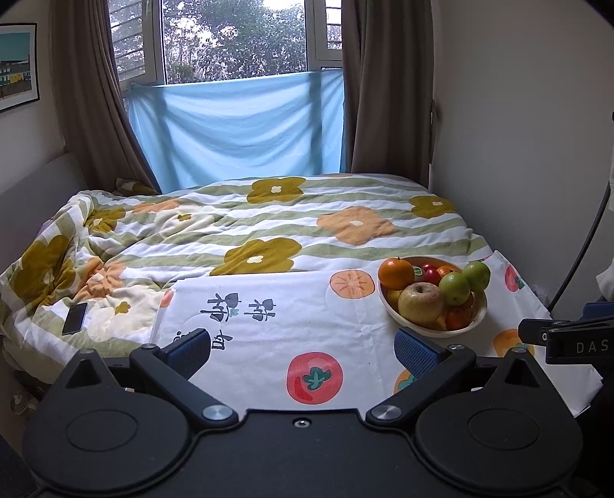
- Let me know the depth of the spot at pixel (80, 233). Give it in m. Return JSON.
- {"result_m": 0.885}
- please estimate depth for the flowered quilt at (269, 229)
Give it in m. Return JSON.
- {"result_m": 1.033}
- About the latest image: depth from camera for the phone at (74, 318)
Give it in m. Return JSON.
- {"result_m": 0.674}
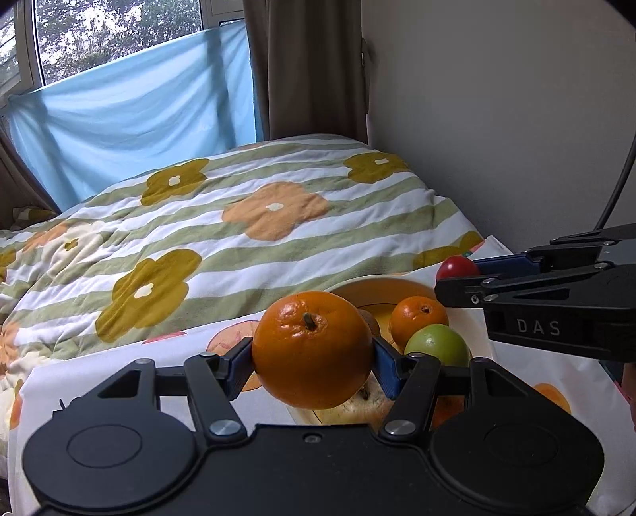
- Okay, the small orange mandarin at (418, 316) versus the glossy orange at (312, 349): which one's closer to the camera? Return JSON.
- {"result": "glossy orange"}
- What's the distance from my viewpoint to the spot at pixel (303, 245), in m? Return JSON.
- {"result_m": 0.687}
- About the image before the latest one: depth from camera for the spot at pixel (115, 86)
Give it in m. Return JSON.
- {"result_m": 1.107}
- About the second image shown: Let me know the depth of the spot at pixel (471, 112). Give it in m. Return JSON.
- {"result_m": 0.720}
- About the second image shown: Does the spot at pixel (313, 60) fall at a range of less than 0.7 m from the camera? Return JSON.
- {"result": false}
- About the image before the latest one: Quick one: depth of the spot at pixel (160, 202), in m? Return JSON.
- {"result_m": 1.251}
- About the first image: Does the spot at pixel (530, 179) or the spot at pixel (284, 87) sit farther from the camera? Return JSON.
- {"result": "spot at pixel (284, 87)"}
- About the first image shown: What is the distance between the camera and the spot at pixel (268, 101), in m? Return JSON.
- {"result_m": 1.445}
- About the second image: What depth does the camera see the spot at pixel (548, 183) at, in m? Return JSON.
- {"result_m": 0.564}
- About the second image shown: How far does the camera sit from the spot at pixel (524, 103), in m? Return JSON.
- {"result_m": 0.527}
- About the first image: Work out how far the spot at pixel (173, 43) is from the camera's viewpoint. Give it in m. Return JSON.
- {"result_m": 1.158}
